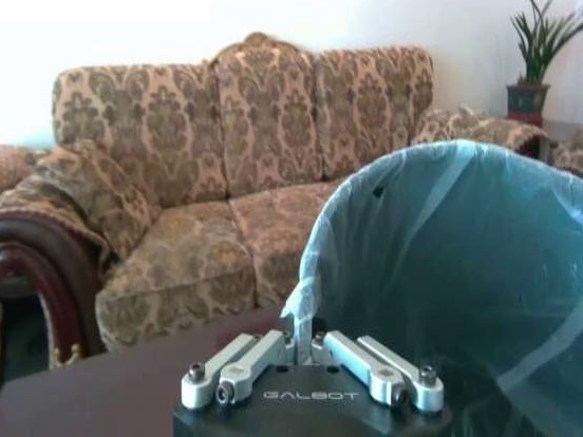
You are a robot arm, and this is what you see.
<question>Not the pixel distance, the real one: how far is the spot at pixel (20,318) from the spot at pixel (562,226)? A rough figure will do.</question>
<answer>About 144 cm</answer>
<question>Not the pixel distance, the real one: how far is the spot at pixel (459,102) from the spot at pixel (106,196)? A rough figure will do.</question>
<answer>About 243 cm</answer>
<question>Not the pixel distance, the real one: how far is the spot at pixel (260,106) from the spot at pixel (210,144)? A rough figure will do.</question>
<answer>About 30 cm</answer>
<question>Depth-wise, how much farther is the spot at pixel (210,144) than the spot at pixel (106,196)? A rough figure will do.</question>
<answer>About 49 cm</answer>
